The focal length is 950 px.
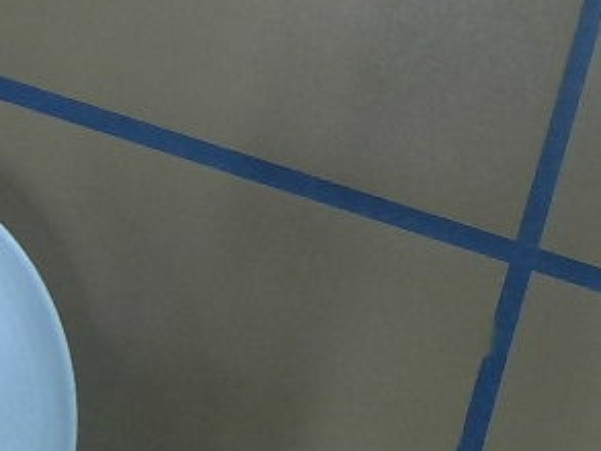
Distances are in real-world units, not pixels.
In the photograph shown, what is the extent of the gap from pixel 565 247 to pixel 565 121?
0.056 metres

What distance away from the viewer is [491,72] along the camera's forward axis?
41.7 centimetres

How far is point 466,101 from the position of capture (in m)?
0.415

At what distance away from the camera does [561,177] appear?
0.410m

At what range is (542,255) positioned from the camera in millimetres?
405

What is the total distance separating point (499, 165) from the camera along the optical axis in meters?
0.411

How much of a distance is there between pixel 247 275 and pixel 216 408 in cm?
5.6

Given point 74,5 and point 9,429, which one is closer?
point 9,429

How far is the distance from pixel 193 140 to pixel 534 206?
0.494 feet

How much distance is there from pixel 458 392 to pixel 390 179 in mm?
94

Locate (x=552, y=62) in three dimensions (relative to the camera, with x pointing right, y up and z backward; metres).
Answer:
(0.113, 0.073, -0.418)

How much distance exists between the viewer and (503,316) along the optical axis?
15.78 inches

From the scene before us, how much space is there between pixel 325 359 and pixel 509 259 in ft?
0.294

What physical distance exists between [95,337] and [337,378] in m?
0.102

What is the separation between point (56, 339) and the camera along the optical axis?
1.230 ft

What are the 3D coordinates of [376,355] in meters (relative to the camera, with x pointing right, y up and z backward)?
(0.032, -0.054, -0.398)

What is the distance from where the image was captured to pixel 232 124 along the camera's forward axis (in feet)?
1.359

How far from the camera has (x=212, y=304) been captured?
402 millimetres

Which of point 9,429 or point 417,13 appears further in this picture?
point 417,13

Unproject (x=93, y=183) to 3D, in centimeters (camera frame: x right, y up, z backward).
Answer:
(-8.8, 1.8, -41.0)
